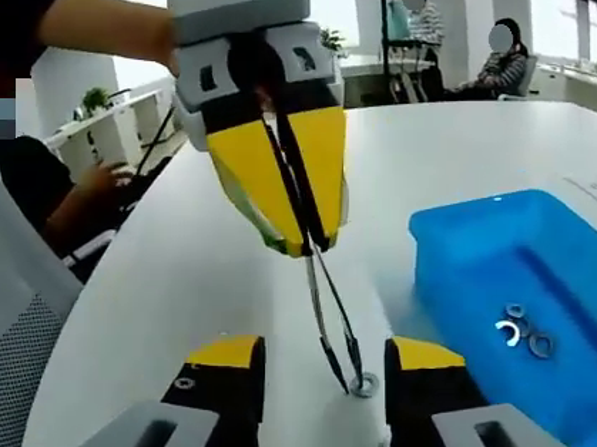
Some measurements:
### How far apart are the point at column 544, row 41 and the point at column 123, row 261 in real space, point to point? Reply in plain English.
Straight-line distance, the point at column 544, row 41 to the point at column 123, row 261: 577.6 cm.

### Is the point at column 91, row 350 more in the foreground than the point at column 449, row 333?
no

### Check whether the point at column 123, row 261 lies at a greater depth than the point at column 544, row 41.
no

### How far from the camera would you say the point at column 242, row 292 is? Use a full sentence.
The camera depth at the point at column 242, row 292 is 21.6 cm.

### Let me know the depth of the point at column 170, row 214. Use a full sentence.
In camera coordinates, the point at column 170, row 214 has a depth of 33.9 cm.

